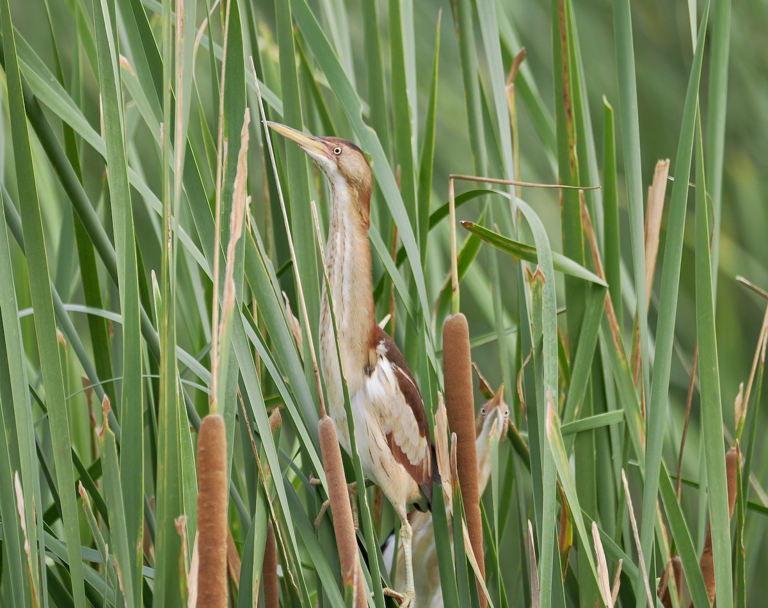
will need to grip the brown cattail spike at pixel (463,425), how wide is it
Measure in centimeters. Approx. 1.5 centimetres.
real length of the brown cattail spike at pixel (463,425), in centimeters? Approx. 18.5 centimetres.
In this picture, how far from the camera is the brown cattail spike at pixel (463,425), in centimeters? Approx. 72.9 centimetres.
